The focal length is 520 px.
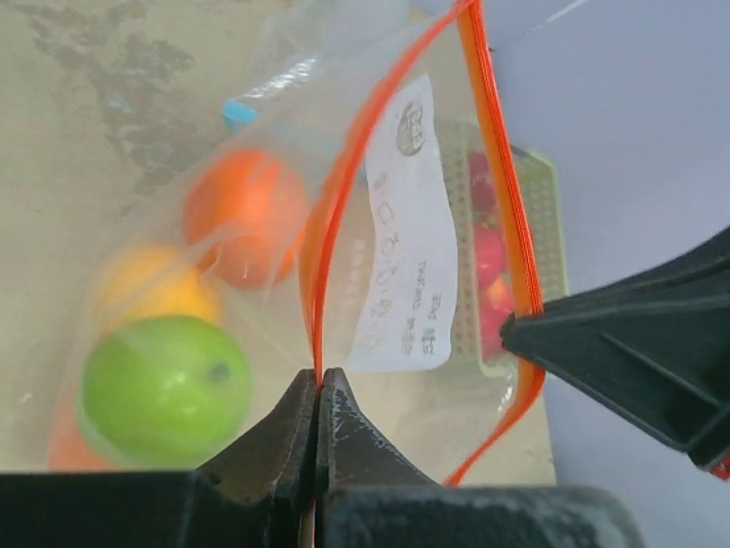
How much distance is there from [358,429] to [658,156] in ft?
2.406

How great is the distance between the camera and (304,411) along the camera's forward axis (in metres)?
0.109

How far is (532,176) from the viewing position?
2.382ft

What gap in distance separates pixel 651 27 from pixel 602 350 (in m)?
0.687

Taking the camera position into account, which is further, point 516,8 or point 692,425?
point 516,8

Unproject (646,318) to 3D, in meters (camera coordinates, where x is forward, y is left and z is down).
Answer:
(0.192, -0.104, 0.017)

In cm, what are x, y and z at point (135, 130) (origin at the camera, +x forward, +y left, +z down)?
(40.8, 18.4, -11.5)

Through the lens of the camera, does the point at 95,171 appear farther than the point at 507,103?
No

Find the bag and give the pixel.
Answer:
[403,255]

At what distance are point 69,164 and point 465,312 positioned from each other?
1.265ft

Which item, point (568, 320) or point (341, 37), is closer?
point (568, 320)

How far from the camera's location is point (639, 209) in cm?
70.5

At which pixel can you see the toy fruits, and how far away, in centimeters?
(166, 388), 22.0 centimeters

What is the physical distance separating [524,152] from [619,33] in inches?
9.41

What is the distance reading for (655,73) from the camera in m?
0.698

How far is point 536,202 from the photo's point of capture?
72.3cm

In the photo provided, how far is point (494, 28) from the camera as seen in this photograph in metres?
0.809

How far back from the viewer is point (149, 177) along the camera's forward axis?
40.8 centimetres

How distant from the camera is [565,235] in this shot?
77.7 cm
